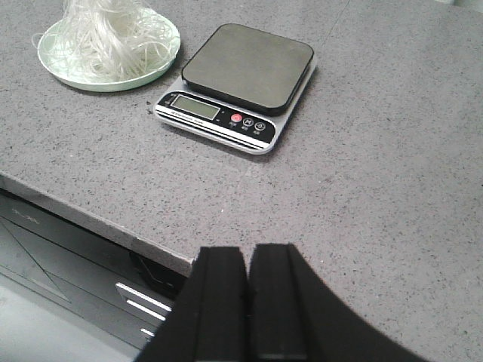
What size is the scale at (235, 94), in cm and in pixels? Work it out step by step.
Physical span ≈ 14.2 cm
Edges: (185, 65), (295, 105)
Span in pixels = √((295 - 185)² + (105 - 65)²) = 117 px
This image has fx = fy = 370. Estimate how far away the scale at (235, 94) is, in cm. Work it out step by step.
Distance from the camera = focal length × physical span / span in pixels = 370 × 14.2 / 117 = 44.9 cm
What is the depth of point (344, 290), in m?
0.325
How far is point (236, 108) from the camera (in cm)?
42.9
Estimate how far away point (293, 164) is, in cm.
41.1
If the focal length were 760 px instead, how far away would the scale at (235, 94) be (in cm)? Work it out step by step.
Distance from the camera = focal length × physical span / span in pixels = 760 × 14.2 / 117 = 92.2 cm
